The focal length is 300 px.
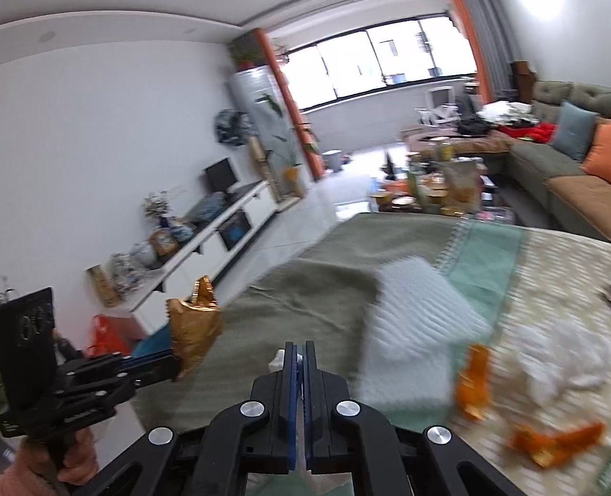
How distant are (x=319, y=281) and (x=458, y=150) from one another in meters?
2.001

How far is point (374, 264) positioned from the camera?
1.112ft

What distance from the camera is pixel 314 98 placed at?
4.485 m

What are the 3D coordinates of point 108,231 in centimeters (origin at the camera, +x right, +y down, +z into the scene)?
(-129.8, -14.3, 163.3)

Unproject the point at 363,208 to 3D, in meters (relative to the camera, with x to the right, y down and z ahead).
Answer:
(0.488, -0.337, 2.448)

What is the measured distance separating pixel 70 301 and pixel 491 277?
1.889m

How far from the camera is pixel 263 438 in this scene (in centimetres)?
6.7

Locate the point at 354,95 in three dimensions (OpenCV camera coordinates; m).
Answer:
(0.784, -2.448, 4.218)

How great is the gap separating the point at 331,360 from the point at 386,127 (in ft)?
15.067

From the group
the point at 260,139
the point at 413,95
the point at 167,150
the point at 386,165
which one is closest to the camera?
the point at 386,165

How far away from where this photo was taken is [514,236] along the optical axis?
0.293 metres

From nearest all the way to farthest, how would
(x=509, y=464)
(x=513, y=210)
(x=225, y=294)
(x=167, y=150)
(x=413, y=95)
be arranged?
(x=509, y=464) < (x=513, y=210) < (x=225, y=294) < (x=167, y=150) < (x=413, y=95)

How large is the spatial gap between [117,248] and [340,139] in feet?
12.464

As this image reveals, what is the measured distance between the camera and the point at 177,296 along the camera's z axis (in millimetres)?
1717

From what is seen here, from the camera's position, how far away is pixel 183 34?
2.287m

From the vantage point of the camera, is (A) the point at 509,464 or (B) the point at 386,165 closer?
(A) the point at 509,464

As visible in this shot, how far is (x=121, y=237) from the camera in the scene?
5.656 feet

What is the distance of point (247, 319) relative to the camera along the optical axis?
34.1 cm

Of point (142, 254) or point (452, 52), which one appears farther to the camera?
point (452, 52)

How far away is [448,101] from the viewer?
323.2 centimetres

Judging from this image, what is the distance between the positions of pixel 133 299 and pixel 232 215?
110.0 centimetres

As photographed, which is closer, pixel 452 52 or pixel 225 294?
pixel 225 294

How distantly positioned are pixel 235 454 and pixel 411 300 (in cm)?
21.1
